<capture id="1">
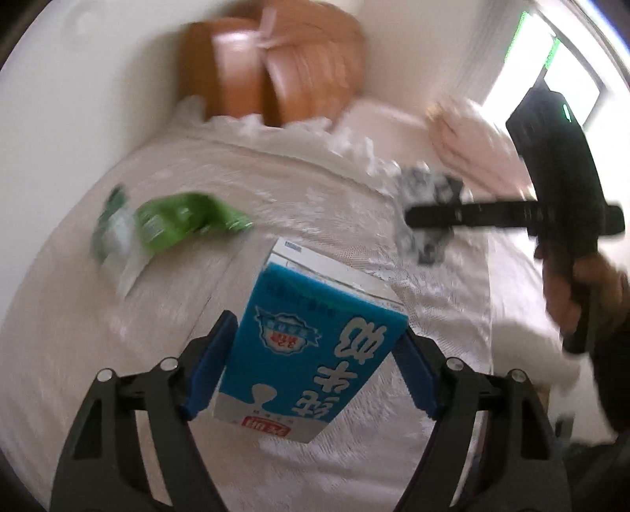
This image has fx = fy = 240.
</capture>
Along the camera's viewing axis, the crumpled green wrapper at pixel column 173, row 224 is 19 centimeters out.
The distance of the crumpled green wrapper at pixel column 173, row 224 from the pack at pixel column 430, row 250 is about 22 centimeters.
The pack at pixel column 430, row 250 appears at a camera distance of 17 centimeters.
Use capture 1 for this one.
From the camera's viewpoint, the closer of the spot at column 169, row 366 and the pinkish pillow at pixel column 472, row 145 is the spot at column 169, row 366.
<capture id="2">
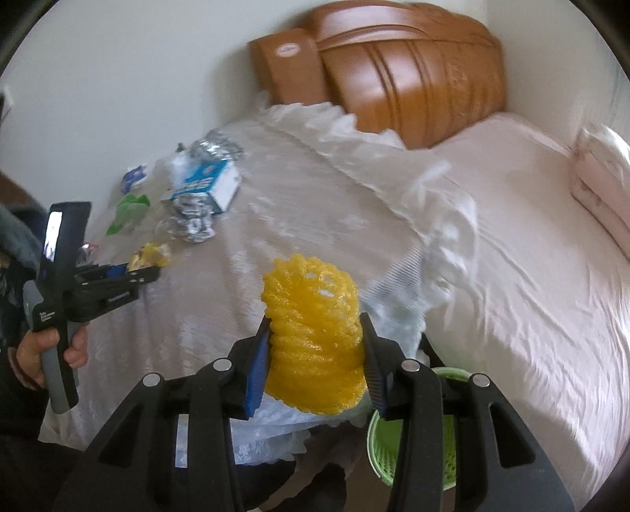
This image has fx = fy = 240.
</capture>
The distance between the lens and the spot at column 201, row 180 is 27 centimeters.
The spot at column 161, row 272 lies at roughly 26 centimeters from the camera.
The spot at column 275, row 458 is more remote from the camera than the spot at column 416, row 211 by 23 centimeters.
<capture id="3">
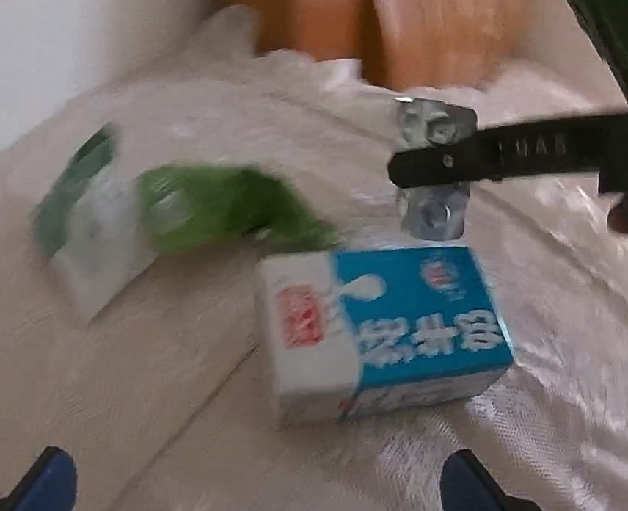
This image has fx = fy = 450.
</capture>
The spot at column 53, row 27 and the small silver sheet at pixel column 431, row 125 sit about 30 centimeters from each other.
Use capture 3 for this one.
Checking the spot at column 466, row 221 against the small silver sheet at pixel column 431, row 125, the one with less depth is the small silver sheet at pixel column 431, row 125.
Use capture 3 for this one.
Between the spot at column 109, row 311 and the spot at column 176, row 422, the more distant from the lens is the spot at column 109, row 311.
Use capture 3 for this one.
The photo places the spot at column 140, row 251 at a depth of 22 centimeters.
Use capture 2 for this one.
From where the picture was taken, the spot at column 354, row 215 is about 24 centimeters away.
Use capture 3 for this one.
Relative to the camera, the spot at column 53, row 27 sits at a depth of 30 centimeters.
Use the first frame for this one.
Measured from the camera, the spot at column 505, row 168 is 91 centimeters away.
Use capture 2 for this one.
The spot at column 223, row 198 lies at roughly 28 centimeters from the camera.
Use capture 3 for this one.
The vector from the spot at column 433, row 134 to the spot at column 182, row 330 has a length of 16 centimeters.
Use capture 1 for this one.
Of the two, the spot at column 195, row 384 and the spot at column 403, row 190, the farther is the spot at column 403, row 190.
